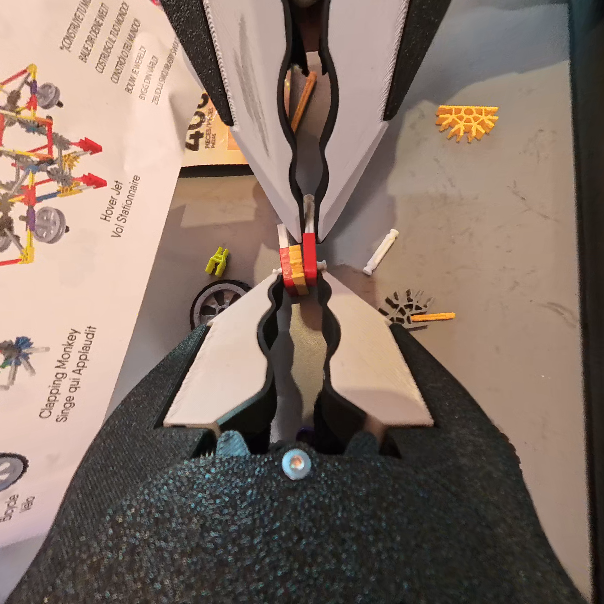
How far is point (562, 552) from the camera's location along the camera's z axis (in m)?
0.13

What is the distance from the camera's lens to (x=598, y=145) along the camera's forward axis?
15.5cm

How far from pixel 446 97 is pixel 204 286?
9.00 inches

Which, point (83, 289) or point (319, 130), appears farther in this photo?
point (319, 130)

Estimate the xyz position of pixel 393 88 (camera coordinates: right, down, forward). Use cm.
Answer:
(3.4, -7.8, 9.3)

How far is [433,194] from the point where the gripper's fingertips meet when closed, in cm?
11.2

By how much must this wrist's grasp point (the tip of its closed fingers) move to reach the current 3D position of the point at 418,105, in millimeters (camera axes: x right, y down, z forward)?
(88, -134, 40)

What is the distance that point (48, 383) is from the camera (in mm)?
62

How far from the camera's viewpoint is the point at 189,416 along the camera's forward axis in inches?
2.52

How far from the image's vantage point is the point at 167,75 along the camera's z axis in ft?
0.26

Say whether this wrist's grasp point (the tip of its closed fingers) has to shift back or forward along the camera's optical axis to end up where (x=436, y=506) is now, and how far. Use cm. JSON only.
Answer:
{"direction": "back", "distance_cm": 10.6}

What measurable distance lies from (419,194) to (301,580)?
0.20m

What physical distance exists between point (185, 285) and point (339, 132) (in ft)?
0.46

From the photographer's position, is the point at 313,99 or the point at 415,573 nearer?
the point at 415,573

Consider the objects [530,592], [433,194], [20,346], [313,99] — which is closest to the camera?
[530,592]

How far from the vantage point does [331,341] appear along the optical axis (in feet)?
0.35

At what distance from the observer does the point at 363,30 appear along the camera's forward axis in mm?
82

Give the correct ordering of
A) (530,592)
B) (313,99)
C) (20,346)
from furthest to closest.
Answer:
(313,99), (20,346), (530,592)

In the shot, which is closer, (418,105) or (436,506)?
(436,506)

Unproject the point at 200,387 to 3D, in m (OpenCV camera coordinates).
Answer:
(-0.029, 0.024, 0.071)

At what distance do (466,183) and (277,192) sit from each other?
0.462ft

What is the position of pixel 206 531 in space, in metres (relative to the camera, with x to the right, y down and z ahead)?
(-0.016, 0.039, 0.043)

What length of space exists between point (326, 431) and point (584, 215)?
203 millimetres

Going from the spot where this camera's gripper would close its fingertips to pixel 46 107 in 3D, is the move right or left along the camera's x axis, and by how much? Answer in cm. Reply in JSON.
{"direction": "left", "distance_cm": 5.9}

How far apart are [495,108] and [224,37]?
19.4 centimetres

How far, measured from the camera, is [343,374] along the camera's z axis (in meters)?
0.07

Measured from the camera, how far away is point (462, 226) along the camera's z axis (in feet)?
0.56
